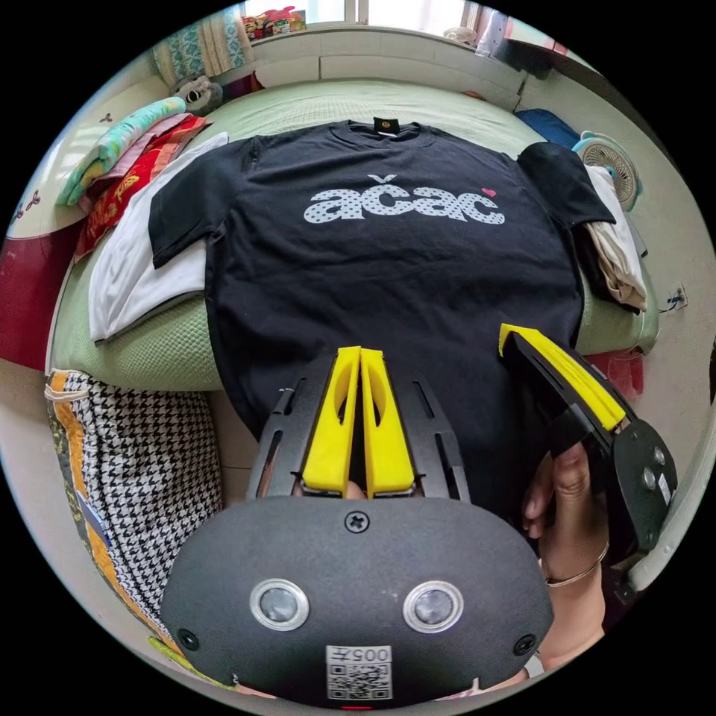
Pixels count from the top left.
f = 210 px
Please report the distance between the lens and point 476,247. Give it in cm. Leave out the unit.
22.9
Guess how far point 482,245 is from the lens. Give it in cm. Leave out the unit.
22.9
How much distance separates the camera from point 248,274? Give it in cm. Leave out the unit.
21.8
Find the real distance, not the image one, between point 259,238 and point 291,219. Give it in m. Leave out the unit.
0.049
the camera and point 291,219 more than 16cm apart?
Yes
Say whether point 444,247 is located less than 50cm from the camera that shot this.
Yes
